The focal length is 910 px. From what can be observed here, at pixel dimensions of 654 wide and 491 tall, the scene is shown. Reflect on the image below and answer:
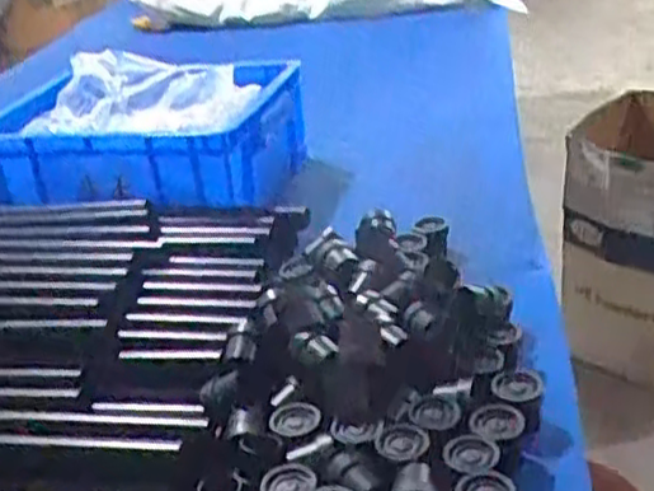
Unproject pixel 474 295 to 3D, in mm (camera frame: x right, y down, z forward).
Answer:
(110, 37, 678)

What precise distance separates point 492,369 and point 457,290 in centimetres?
6.6

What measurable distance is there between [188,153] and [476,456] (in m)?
0.444

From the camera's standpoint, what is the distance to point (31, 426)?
0.633 meters

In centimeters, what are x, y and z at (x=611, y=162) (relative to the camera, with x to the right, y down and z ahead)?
(40.3, -11.8, 129.2)

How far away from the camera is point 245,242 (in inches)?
32.50

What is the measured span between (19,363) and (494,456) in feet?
1.212

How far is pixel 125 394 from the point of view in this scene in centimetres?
66.0

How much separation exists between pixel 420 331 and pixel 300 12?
0.939 m

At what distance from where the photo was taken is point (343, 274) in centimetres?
71.7

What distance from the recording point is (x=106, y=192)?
0.911m

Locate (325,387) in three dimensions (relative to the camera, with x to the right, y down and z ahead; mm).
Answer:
(-1, 99, 631)

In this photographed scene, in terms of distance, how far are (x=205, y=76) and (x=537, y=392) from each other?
55.2 centimetres

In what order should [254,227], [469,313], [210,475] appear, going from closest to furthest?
[210,475], [469,313], [254,227]

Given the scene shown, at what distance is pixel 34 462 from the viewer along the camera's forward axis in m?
0.616

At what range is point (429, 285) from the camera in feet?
2.219

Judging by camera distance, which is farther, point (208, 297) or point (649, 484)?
point (649, 484)

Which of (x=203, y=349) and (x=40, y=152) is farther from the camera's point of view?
(x=40, y=152)

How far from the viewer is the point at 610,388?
155.9 cm

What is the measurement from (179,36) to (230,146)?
84.4 cm

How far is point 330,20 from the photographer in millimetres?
1496

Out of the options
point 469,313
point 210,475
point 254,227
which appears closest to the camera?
point 210,475

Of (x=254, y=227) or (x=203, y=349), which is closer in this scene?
(x=203, y=349)
